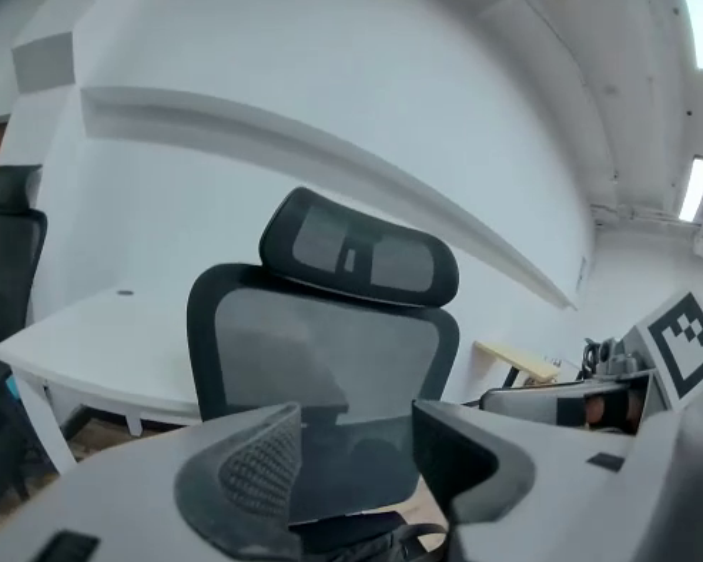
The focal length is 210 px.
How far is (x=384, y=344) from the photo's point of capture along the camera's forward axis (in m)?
0.385

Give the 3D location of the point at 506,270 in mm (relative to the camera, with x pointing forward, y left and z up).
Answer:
(1424, -1172, 99)

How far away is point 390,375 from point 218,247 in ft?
2.369

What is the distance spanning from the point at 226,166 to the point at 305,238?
0.652 meters

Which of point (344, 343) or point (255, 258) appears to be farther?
point (255, 258)

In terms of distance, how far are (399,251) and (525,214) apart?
54.73 inches

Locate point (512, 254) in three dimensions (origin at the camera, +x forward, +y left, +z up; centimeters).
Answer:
(130.0, -112.2, 20.2)

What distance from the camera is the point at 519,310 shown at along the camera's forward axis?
5.344 feet

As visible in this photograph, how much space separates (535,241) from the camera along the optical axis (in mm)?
1296

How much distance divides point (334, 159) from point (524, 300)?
192.8cm

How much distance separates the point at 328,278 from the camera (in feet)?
1.048

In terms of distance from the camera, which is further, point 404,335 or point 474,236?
point 474,236

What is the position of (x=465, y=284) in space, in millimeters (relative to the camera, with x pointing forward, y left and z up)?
(1256, -714, -14)

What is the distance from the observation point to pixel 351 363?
366 millimetres

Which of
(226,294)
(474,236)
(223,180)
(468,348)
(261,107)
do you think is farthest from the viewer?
(468,348)

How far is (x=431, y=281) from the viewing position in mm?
386

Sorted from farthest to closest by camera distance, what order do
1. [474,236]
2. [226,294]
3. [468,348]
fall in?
[468,348], [474,236], [226,294]

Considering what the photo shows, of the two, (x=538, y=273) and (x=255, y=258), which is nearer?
(x=255, y=258)

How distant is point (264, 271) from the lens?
11.38 inches

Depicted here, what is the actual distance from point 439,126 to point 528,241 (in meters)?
1.023

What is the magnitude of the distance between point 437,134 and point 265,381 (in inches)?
42.78

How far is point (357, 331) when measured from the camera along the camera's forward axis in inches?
14.24

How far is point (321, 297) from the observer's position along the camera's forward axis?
33.0cm
